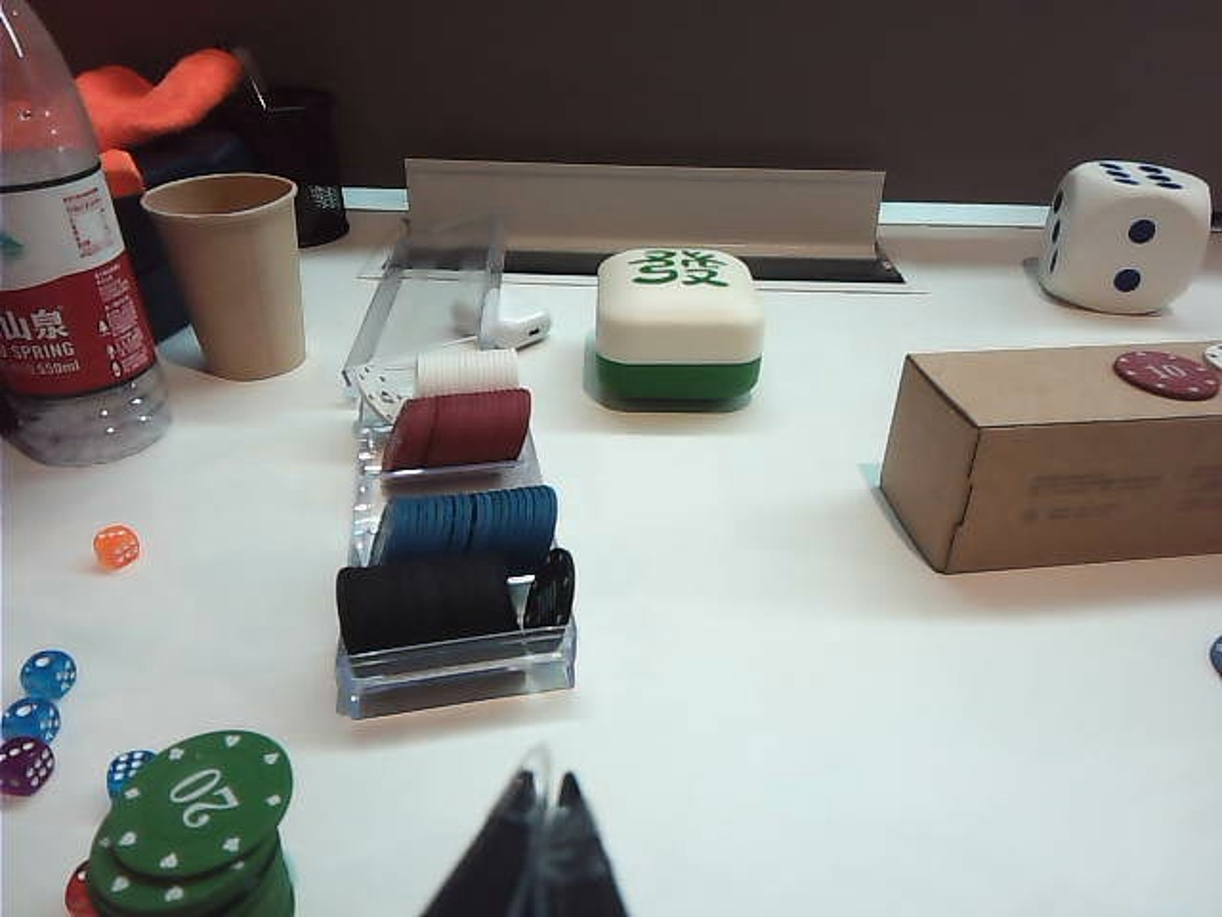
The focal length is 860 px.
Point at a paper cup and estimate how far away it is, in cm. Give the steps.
Pixel: (230, 266)
Opposite edges: (217, 174), (228, 378)
Apparent size = sqrt((228 - 217)^2 + (378 - 174)^2) = 204 px
True size: about 10.8 cm
Depth = focal length * true size / apparent size = 860 * 10.8 / 204 = 45.5 cm
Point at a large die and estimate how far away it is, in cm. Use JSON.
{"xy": [1129, 234], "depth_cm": 54.9}
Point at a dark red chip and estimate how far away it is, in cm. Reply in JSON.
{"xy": [1165, 373], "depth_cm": 34.6}
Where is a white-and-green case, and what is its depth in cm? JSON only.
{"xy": [678, 325], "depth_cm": 42.4}
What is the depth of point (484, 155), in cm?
69.0
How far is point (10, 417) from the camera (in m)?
0.425
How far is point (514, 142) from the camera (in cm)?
68.4
